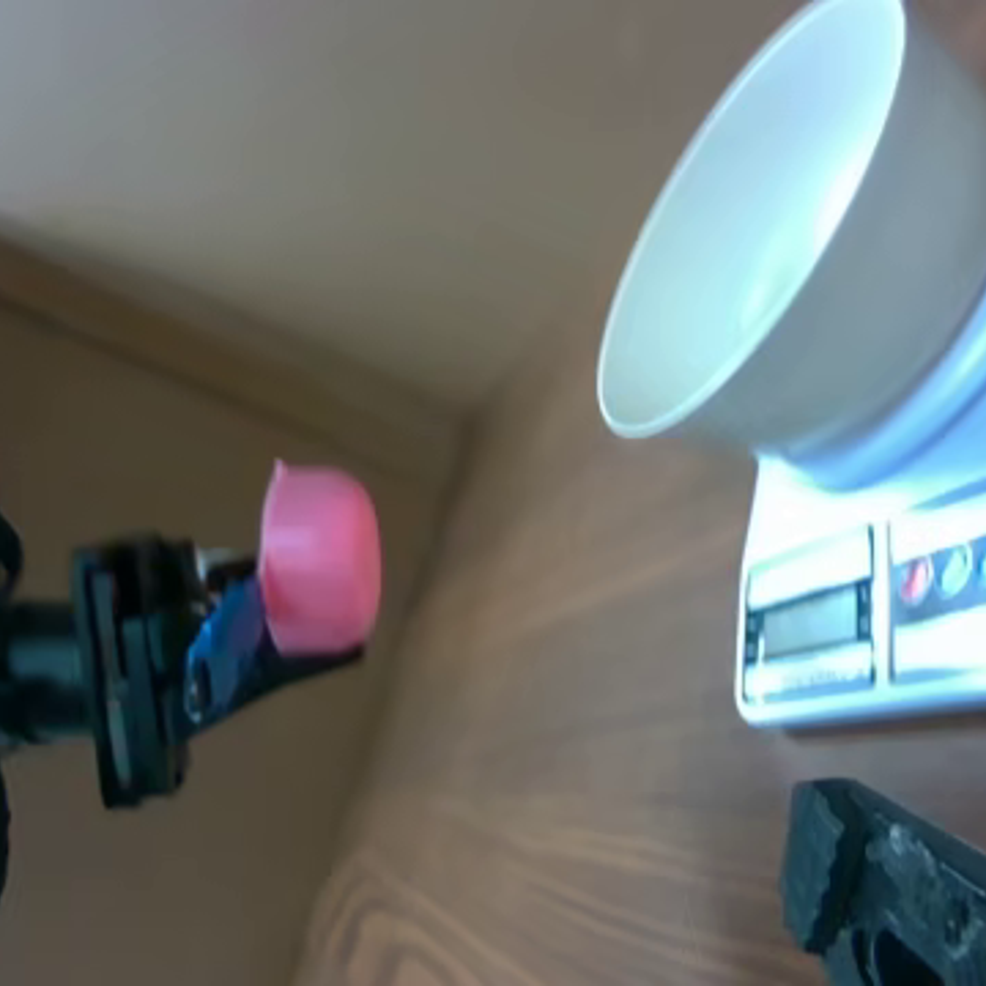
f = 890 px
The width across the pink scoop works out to 1.7 inches.
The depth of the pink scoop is 12.5 inches.
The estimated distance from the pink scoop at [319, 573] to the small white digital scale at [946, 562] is 7.9 inches.
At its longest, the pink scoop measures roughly 2.7 inches.
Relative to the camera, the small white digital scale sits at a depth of 10.5 inches.
